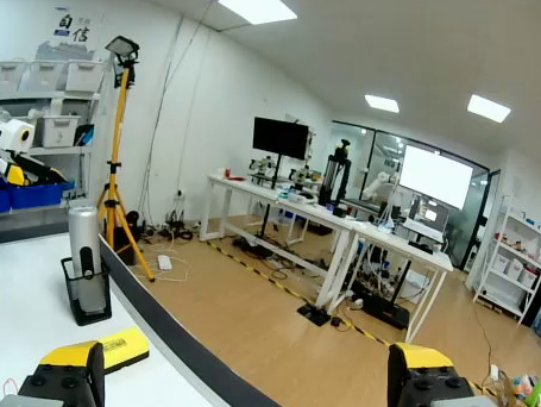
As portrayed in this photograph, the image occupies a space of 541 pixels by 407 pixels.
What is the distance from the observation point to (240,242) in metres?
2.923

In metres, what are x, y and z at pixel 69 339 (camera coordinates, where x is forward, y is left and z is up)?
(0.254, 0.314, -0.203)

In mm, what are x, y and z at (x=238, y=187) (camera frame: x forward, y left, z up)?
(2363, 301, 154)

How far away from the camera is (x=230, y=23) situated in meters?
2.510

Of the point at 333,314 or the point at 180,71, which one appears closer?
the point at 333,314

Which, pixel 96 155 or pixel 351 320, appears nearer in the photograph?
pixel 351 320

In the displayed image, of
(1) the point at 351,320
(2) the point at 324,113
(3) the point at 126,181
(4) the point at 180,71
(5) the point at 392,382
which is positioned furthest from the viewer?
(2) the point at 324,113

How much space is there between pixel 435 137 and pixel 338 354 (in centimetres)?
531.0

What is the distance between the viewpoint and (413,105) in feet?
12.046

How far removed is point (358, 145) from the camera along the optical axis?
5.601 m

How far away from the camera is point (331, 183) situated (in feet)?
13.343

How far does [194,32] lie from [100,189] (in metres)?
2.160

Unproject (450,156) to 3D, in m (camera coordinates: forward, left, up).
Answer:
(4.498, -4.015, 1.194)

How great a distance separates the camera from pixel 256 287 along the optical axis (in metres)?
2.026

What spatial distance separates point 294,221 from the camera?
3.815 meters

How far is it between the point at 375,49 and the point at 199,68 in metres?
2.157

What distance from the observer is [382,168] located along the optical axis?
533.9cm

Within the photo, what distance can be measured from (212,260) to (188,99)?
189.3 centimetres

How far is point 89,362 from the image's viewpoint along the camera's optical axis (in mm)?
59

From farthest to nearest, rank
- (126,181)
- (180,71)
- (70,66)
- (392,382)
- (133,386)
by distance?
1. (180,71)
2. (126,181)
3. (70,66)
4. (133,386)
5. (392,382)

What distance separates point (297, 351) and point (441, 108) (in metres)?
4.136

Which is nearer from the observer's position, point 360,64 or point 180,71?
point 180,71

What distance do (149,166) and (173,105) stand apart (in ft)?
2.473
